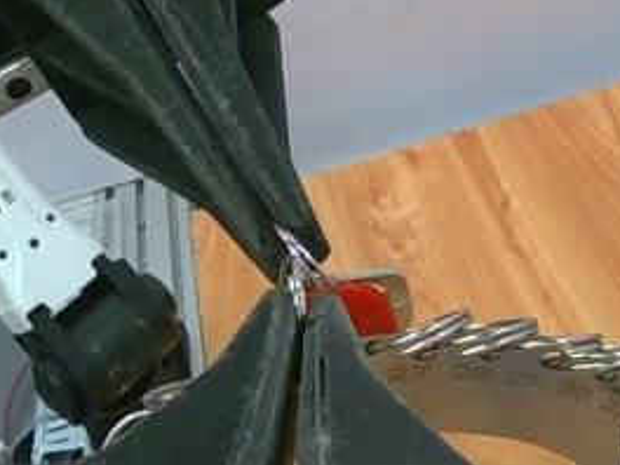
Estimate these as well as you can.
Q1. How far away does pixel <346, 160> sit from the point where this was shot, in m? Answer in JSON.
A1. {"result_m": 0.902}

Q2. How far away does pixel <311, 153> sit from the point where this was shot, in m? Answer in JSON.
A2. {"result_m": 0.890}

Q3. How far away does pixel <64, 132> sit from the point where this was shot, in m? Answer in JSON.
A3. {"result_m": 0.833}

Q4. How far away does pixel <398, 146> sit from the point where this was shot, in m? Answer in JSON.
A4. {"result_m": 0.899}

Q5. How far away does pixel <548, 259> sit from the point where this was shot, in m? Answer in JSON.
A5. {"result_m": 0.676}

Q6. How far away does pixel <109, 224> sit from the point where this was shot, in m? Answer in JSON.
A6. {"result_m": 0.830}

Q7. How far away from the viewer does pixel <182, 85> sit, in m? Answer in JSON.
A7. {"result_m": 0.161}

